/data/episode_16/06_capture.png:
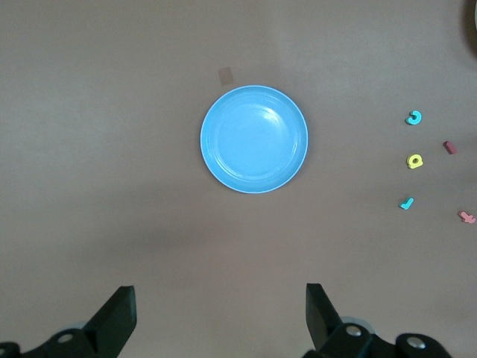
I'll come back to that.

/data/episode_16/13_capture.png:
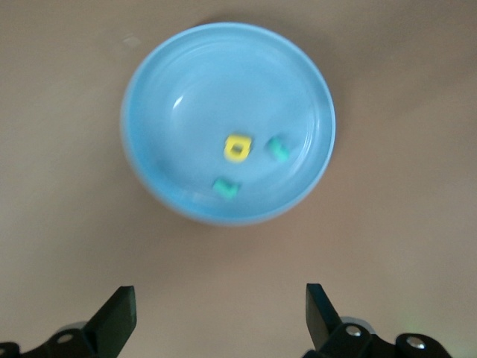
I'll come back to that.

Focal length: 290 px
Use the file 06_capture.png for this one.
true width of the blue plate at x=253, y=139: 7.8 inches.
